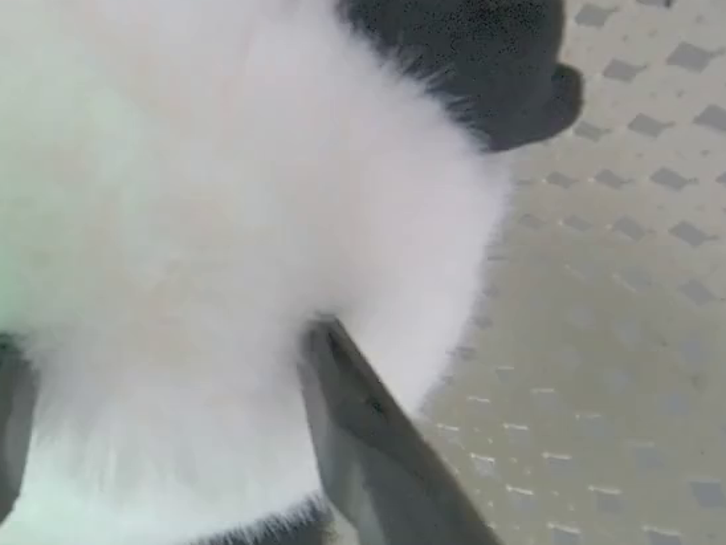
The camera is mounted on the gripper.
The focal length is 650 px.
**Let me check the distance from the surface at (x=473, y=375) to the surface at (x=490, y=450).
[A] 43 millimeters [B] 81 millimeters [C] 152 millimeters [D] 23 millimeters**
D

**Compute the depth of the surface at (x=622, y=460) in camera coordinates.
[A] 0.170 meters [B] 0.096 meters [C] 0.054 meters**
A

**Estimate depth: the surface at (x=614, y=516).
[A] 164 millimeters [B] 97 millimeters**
A

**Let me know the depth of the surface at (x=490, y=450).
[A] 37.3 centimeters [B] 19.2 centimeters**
B

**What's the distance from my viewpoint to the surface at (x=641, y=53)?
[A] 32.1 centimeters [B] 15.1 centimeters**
B

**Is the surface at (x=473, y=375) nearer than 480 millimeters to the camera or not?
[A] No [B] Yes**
B

